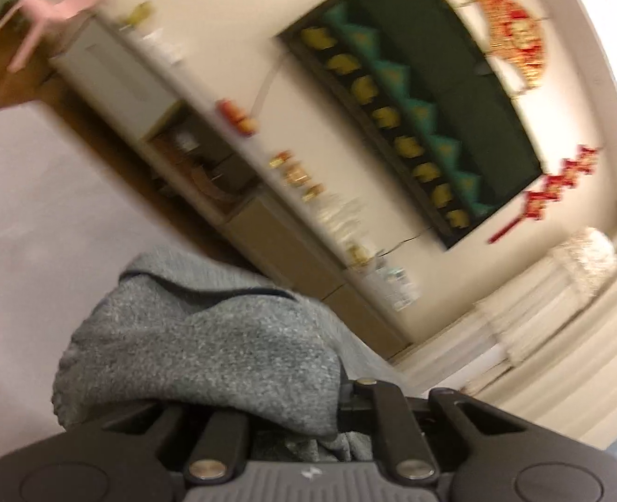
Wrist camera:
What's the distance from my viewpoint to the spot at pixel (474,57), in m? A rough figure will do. In this image, the depth of the spot at pixel (474,57) is roughly 1.4 m.
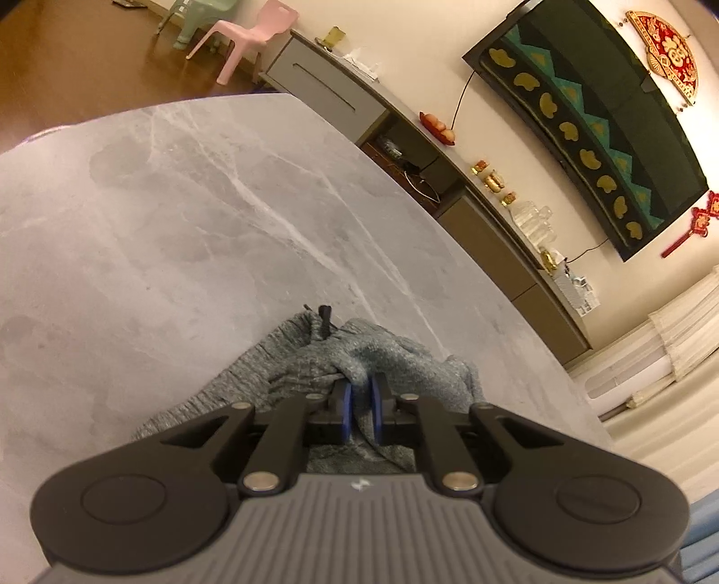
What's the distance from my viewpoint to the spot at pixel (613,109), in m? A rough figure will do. In this image, the depth of the spot at pixel (613,109) is roughly 1.1 m.
